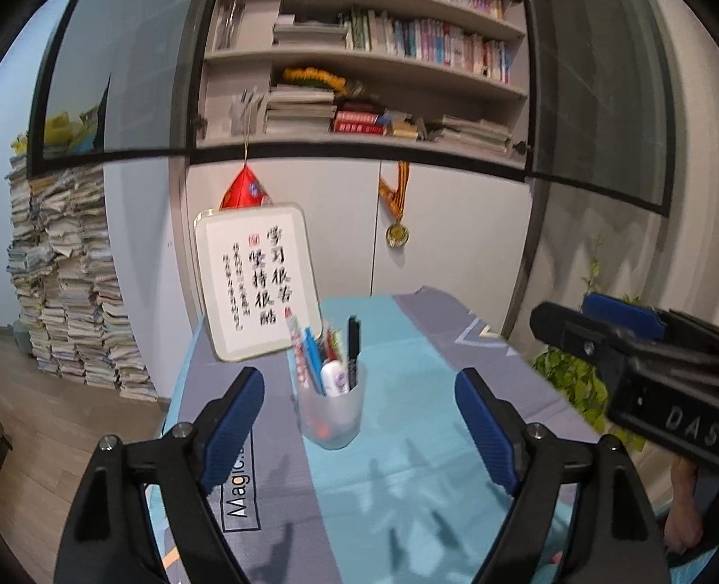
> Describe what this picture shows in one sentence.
Black and blue gripper fingers reach over a blue and grey table with a cup of pens and a framed calligraphy board, in front of a white cabinet and bookshelves.
> Compute the norm of the vector from the white correction-tape case at (335, 378) to pixel (318, 210).
Roughly 53.8 cm.
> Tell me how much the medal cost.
I can't tell from the photo.
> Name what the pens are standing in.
A frosted translucent cup.
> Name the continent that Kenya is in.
Africa.
